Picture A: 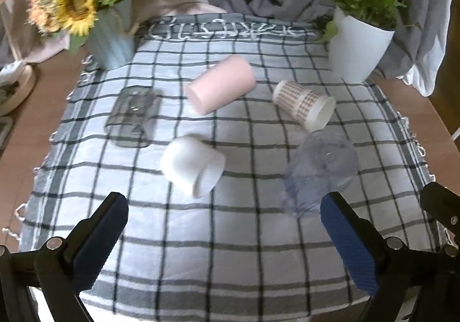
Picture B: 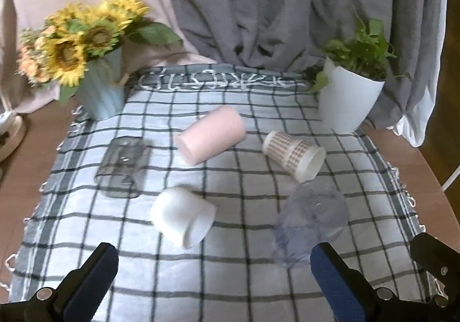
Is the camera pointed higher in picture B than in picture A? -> yes
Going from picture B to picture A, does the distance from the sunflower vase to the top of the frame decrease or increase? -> decrease
